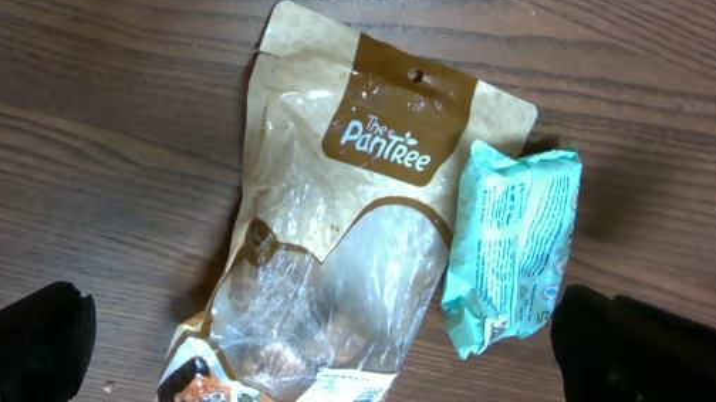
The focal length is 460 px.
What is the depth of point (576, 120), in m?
0.258
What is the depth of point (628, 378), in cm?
7.3
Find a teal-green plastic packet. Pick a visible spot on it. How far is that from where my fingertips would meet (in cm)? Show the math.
Where the fingertips would meet: pixel (302, 310), depth: about 9.5 cm
Teal-green plastic packet: pixel (519, 193), depth: about 22.0 cm
Forward = object depth - fingertip depth = 22.0 - 9.5 = 12.5 cm
Right of the fingertips: about 10.2 cm
Down from the fingertips: about -1.2 cm
Straight-line distance = sqrt(forward^2 + right^2 + down^2) = sqrt(12.5^2 + 10.2^2 + (-1.2)^2) = 16.2 cm
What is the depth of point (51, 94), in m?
0.212
